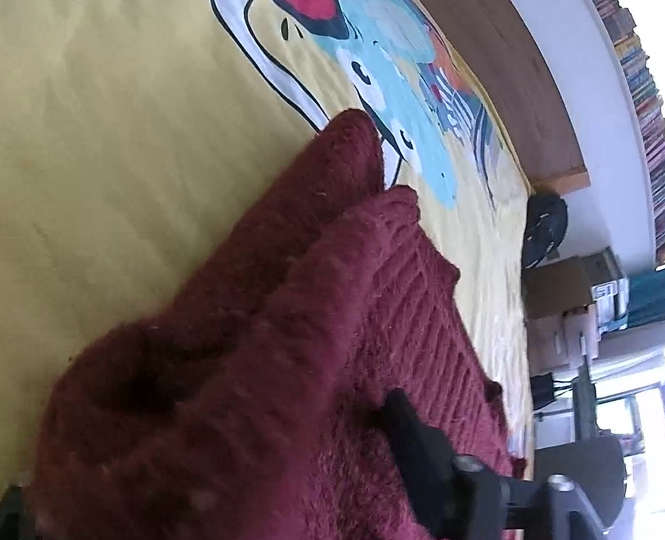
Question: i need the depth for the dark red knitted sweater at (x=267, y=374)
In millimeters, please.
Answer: about 79 mm

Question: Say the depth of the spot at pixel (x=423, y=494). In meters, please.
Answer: about 0.069 m

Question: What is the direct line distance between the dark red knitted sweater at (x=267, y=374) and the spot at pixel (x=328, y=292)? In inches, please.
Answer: about 1.3 in

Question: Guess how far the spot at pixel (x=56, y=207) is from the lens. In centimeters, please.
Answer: about 8.7 cm

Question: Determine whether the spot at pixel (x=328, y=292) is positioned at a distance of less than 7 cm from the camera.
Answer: no

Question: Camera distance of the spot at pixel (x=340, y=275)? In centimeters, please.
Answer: about 11.0 cm

